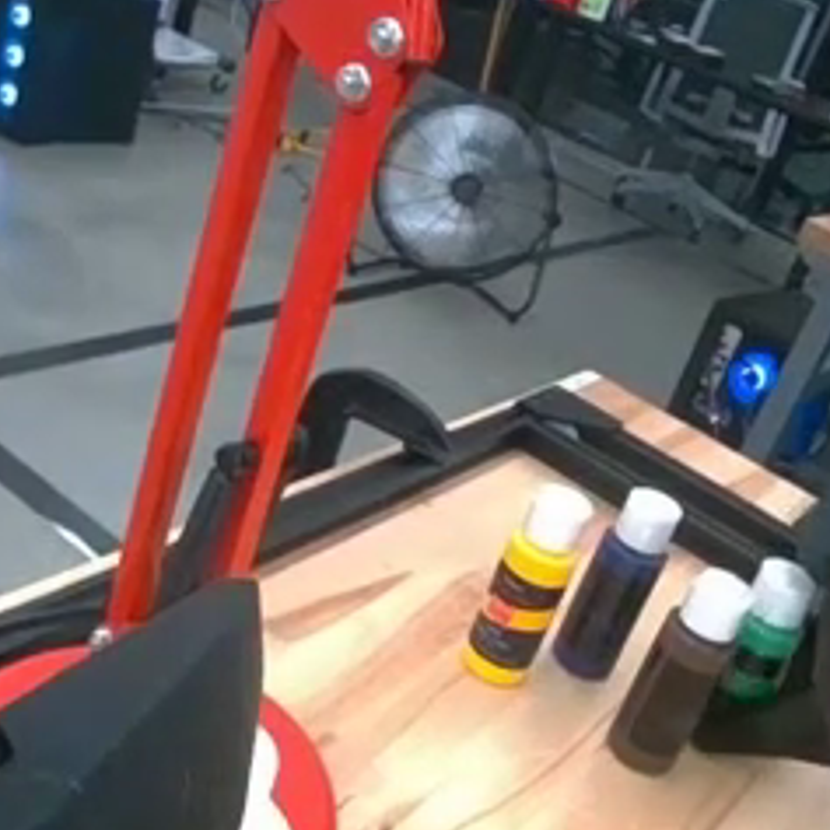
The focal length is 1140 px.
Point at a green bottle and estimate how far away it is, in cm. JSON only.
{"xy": [772, 632], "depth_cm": 54.5}
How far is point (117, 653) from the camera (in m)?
0.085
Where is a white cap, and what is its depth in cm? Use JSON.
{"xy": [653, 509], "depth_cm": 54.7}
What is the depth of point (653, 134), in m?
5.209
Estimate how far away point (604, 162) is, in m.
5.246
